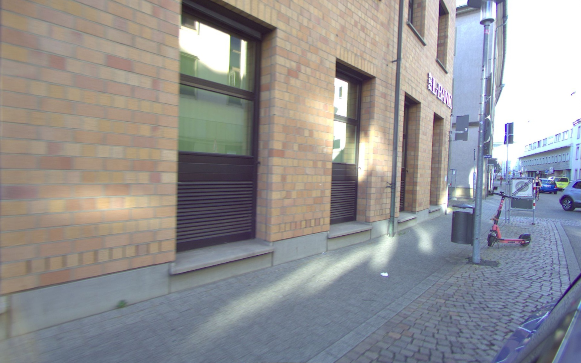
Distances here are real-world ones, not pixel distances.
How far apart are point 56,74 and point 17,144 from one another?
67 centimetres

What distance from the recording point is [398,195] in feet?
25.1

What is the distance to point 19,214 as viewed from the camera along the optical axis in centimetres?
254

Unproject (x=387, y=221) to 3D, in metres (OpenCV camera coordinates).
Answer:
(2.42, 1.01, 7.25)

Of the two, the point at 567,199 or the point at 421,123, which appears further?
the point at 567,199

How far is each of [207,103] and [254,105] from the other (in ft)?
2.36

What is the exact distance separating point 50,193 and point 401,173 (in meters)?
7.06

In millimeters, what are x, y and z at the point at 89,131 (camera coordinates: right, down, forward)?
(-1886, -433, 2873)

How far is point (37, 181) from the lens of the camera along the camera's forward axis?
261 centimetres

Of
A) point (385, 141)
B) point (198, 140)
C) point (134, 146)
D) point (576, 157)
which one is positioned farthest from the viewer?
point (576, 157)

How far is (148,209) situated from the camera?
10.8 feet

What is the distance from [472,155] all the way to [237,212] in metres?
22.0

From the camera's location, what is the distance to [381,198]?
22.9 feet

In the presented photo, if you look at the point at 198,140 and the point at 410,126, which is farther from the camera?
the point at 410,126

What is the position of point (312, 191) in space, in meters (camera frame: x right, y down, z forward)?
(0.45, 0.23, 5.25)

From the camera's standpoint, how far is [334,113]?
616 centimetres

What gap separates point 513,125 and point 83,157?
12.7 metres

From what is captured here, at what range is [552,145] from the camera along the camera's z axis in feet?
182

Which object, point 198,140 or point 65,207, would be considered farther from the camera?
point 198,140

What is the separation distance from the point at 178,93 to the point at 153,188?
4.77 feet

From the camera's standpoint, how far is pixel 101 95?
2.93m

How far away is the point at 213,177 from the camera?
14.0ft

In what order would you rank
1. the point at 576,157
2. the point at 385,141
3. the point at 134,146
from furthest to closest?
the point at 576,157
the point at 385,141
the point at 134,146
